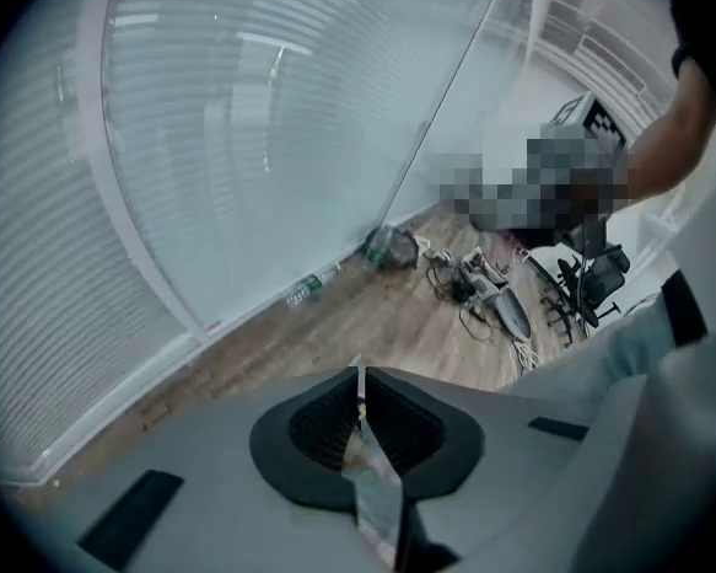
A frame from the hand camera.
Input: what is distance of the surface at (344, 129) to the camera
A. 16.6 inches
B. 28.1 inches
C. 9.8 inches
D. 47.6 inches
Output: A.
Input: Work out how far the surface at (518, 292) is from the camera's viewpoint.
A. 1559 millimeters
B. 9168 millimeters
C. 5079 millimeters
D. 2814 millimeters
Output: A.
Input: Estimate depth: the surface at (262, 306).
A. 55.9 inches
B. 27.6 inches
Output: B.
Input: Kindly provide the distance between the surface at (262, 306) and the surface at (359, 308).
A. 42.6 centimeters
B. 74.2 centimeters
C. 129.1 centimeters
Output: A.
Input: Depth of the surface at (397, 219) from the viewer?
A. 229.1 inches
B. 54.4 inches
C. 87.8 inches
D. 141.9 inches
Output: B.
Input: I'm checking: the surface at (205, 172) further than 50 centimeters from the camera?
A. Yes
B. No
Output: B.
